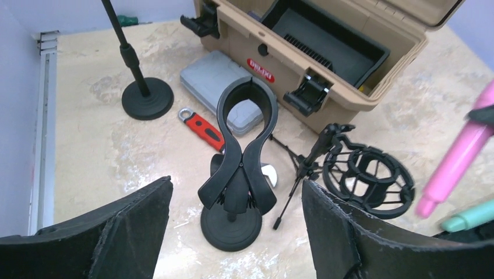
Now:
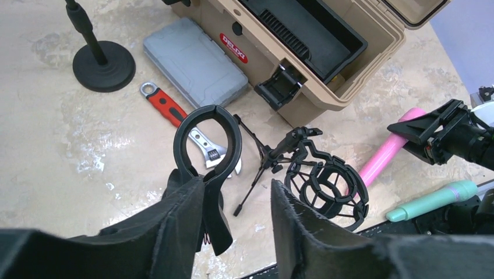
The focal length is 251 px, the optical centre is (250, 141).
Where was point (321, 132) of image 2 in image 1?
[354, 127]
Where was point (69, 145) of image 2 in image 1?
[118, 167]
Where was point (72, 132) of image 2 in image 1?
[120, 156]
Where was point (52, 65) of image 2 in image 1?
[105, 102]
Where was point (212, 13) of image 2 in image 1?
[239, 41]
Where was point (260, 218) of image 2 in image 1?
[301, 232]
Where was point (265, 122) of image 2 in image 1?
[296, 137]
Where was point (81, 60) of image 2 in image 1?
[129, 95]
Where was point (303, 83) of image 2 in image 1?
[329, 87]
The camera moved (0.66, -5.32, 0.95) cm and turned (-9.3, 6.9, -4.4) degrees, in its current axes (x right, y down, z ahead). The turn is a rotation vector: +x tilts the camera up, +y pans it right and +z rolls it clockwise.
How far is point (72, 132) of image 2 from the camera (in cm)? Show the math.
Same point in image 1: (120, 156)
Lens distortion: small
Corrected for the turn = (120, 156) rotated by (9.3, -6.9, 4.4) degrees = (79, 103)
Parallax in y = 103 − 132 = -29 px
Pixels from centre = 103 − 141 = -38 px
Depth = (focal length × move down − pixels from centre × move ahead) ÷ parallax = (251 × (-5.32) − (-38) × 0.95) ÷ (-29) = (-1335.32 − (-36.1)) ÷ (-29) = -1299.22 ÷ (-29) = 44.8 cm
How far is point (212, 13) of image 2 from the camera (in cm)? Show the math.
Same point in image 1: (239, 41)
Lens distortion: small
Corrected for the turn = (239, 41) rotated by (9.3, -6.9, 4.4) degrees = (216, -13)
Parallax in y = -13 − 13 = -26 px
Pixels from centre = -13 − 141 = -154 px
Depth = (focal length × move down − pixels from centre × move ahead) ÷ parallax = (251 × (-5.32) − (-154) × 0.95) ÷ (-26) = (-1335.32 − (-146.3)) ÷ (-26) = -1189.02 ÷ (-26) = 45.7 cm
